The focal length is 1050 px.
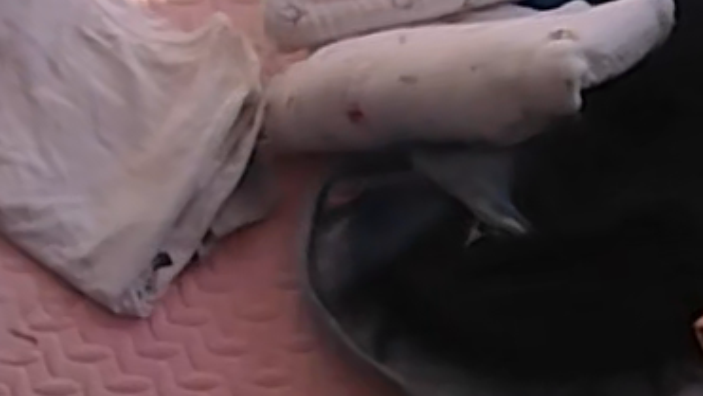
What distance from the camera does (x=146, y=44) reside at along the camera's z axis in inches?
32.37

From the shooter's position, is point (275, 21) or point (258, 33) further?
point (258, 33)

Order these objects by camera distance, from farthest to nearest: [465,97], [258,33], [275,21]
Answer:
[258,33], [275,21], [465,97]

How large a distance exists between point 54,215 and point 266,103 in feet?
0.570

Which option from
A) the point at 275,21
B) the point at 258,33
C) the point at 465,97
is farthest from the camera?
the point at 258,33

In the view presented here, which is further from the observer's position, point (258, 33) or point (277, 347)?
point (258, 33)

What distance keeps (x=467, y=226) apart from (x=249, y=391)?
183 mm

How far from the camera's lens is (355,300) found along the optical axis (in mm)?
705

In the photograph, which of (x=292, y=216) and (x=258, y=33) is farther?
(x=258, y=33)

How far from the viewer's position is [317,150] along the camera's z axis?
778 mm

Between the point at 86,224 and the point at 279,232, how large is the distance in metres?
0.140

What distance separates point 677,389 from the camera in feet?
2.109

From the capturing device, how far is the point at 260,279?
752mm

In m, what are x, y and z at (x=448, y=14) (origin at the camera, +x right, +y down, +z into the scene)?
(0.069, -0.134, 0.790)

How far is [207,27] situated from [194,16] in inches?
2.15

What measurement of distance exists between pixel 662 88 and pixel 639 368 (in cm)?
19.6

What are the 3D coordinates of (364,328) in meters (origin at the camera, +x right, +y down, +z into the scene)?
(0.008, 0.087, 0.702)

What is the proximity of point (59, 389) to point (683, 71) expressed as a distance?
18.43 inches

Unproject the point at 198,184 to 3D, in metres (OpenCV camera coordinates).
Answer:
(-0.109, -0.010, 0.743)

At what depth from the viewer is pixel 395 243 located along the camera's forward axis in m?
0.713

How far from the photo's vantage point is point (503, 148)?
0.729 meters

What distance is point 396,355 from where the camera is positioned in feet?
2.282

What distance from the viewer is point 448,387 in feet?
2.212
